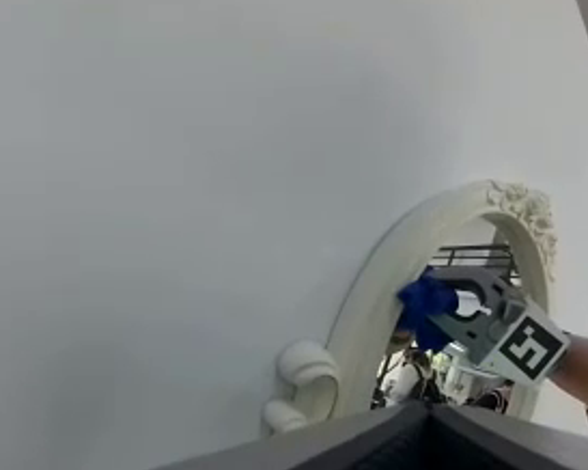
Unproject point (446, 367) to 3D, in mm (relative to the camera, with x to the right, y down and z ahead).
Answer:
(222, 209, 438)

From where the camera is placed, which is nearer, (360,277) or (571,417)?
(360,277)

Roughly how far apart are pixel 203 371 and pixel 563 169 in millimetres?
924

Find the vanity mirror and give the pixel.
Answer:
[362, 307]

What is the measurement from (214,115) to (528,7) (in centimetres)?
92.7

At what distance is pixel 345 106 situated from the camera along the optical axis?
38.1cm

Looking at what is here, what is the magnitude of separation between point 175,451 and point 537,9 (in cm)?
125.8

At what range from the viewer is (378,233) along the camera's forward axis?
386mm

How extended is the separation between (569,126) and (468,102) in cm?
56.8

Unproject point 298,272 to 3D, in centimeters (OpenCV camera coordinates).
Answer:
(0.4, 3.9, 34.8)

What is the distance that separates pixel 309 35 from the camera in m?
0.366

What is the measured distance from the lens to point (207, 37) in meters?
0.324

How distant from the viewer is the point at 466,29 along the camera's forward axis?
49.3 cm

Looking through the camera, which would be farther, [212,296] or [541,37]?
[541,37]

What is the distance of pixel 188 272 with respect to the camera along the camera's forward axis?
0.311m

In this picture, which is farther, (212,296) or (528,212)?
(528,212)

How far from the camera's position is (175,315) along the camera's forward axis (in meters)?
0.304

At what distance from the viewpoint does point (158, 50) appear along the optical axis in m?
0.306
